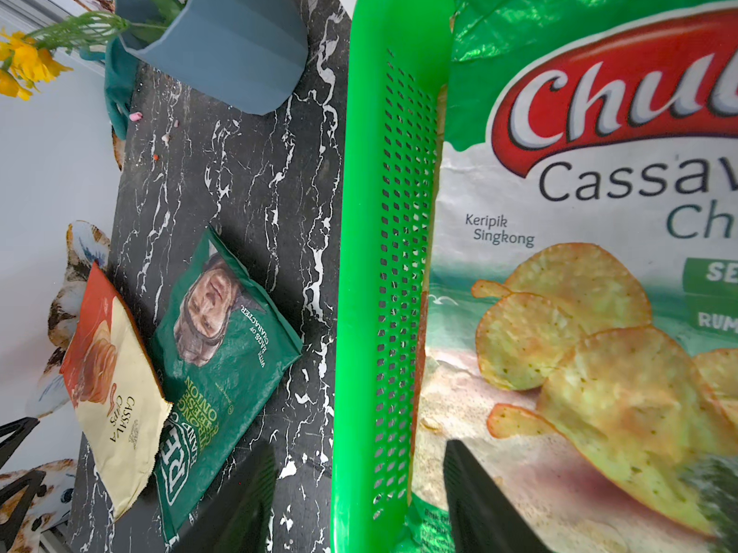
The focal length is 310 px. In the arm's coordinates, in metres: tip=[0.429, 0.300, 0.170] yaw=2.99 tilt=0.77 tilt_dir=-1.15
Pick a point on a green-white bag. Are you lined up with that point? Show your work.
Green-white bag: pixel (629, 292)
Going straight down, the gripper lands at: (424, 409)
Gap right in the picture ≈ 0.083 m
Gap up in the picture ≈ 0.049 m
Picture right, in the arm's axes = (cos(yaw), sin(yaw)) = (cos(2.99), sin(2.99)) = (-0.989, 0.151)
Picture up, in the arm's axes = (-sin(yaw), cos(yaw)) = (-0.151, -0.989)
Move = gap right × picture right + gap up × picture up = 0.083 × (-0.989, 0.151) + 0.049 × (-0.151, -0.989) = (-0.089, -0.036) m
New position = tip + move = (0.429, 0.300) + (-0.089, -0.036) = (0.340, 0.264) m
Distance to move = √((-0.089)² + (-0.036)²) = 0.096 m
Lined up (within 0.02 m)? 0.096 ≥ 0.02, so no
